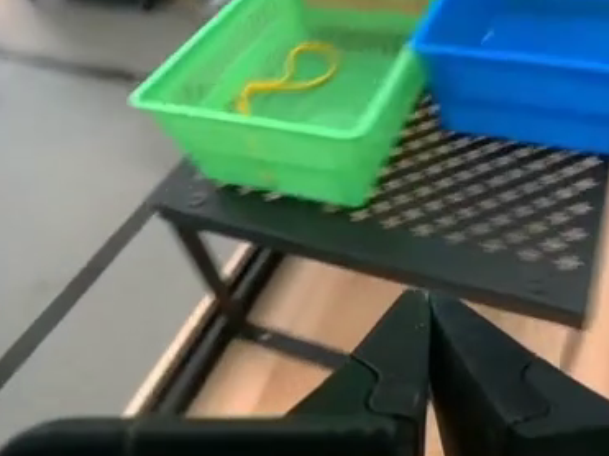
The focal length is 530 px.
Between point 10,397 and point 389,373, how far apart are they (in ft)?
5.166

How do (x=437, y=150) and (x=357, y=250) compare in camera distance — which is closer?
(x=357, y=250)

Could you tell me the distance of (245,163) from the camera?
0.249 meters

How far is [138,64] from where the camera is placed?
2.402 m

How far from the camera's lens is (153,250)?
164.4 cm

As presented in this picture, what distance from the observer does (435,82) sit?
24.4cm

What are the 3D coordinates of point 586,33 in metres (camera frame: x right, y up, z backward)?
(0.170, 0.118, -0.298)

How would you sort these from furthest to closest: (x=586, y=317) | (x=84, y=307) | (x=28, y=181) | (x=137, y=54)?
(x=137, y=54)
(x=28, y=181)
(x=84, y=307)
(x=586, y=317)

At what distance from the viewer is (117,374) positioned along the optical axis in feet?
4.540

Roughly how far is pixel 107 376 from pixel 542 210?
1351 millimetres

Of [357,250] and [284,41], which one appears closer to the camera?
[357,250]

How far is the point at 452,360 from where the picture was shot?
77 mm

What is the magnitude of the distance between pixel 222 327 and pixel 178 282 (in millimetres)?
1204

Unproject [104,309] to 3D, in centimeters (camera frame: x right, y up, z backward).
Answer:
(-53.6, -22.1, -153.5)

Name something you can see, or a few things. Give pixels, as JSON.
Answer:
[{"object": "yellow rubber band", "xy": [286, 76]}, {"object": "black mesh rack", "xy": [508, 212]}]

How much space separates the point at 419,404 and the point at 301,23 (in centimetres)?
31.9

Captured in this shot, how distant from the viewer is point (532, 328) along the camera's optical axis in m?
0.337

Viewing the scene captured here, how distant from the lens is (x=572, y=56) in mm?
290
